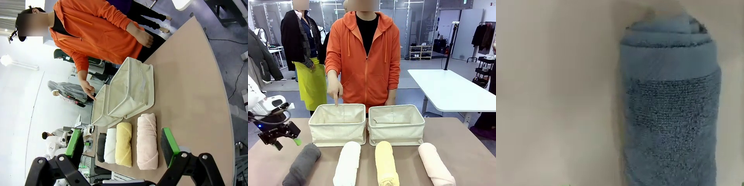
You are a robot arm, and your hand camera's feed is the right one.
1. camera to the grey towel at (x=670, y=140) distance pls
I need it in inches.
Depth: 8.1 in.
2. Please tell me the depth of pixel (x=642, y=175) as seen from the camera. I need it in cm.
It's roughly 22.3 cm from the lens.
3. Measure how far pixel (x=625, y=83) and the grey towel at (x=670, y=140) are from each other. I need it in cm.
Somewhere around 5.4 cm.
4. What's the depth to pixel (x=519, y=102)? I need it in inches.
9.3 in from the camera.
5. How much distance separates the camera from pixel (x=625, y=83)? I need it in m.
Pixel (x=625, y=83) sits about 0.216 m away.
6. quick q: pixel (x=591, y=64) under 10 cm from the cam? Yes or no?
No.
